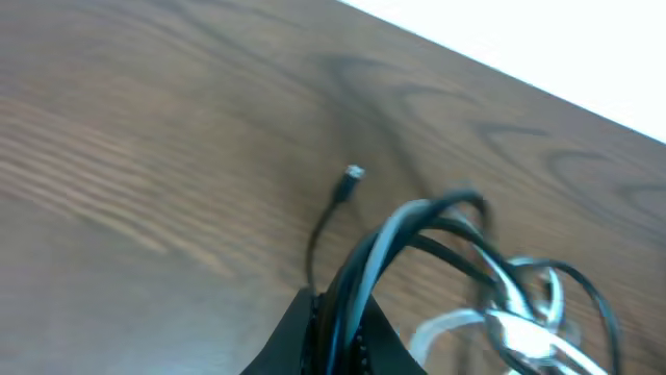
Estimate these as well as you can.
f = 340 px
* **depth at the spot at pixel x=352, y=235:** 32.8cm
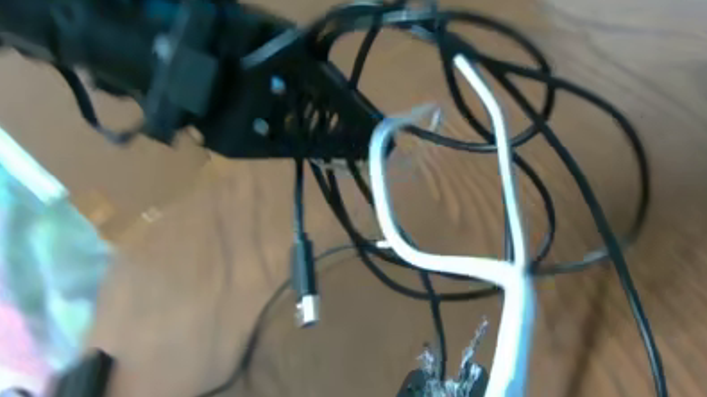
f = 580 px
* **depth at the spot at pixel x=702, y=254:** 32.8cm
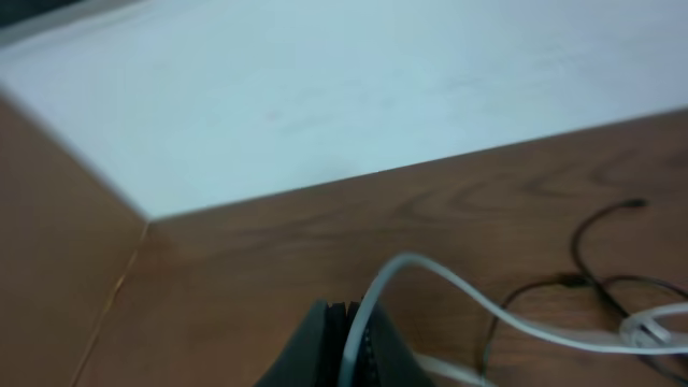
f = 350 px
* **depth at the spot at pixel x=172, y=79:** 49.9cm
